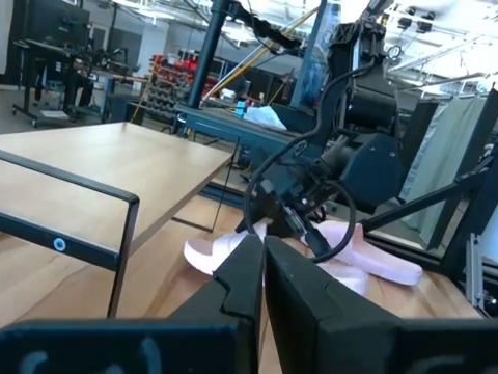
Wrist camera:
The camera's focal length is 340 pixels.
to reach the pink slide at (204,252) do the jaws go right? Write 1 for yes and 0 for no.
0
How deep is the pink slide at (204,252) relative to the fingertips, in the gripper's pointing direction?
Approx. 25.8 cm
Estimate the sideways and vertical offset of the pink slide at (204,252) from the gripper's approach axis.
Left by 4.4 cm, then down by 15.4 cm
